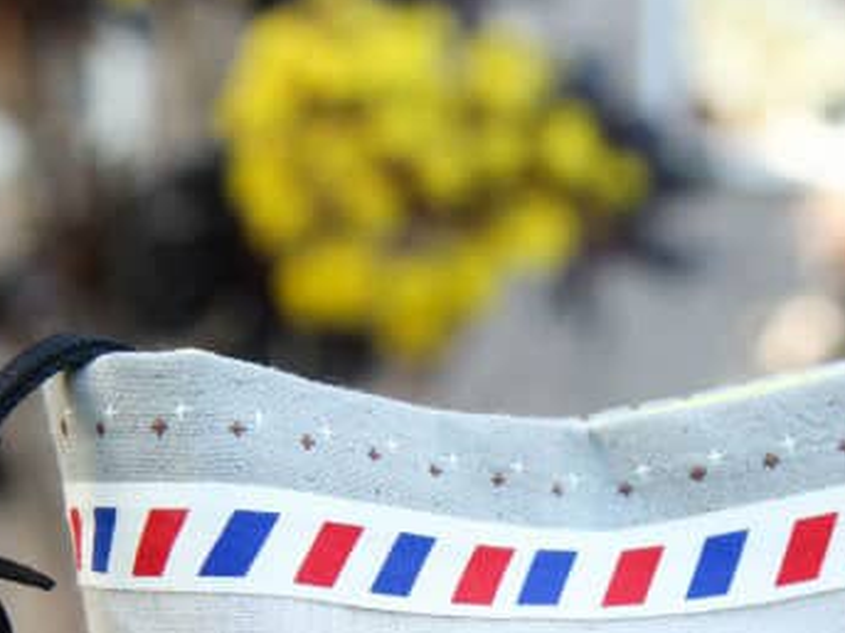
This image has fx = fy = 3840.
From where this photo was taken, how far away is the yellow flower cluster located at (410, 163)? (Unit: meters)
1.352 meters
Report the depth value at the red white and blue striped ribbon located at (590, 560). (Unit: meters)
0.738 meters
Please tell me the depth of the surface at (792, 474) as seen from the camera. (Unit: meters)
0.746 meters
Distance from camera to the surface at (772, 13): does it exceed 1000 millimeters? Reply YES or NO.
YES
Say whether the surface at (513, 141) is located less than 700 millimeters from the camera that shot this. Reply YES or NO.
NO
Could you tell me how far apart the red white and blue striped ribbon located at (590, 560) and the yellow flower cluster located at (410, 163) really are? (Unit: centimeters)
63.9 centimeters
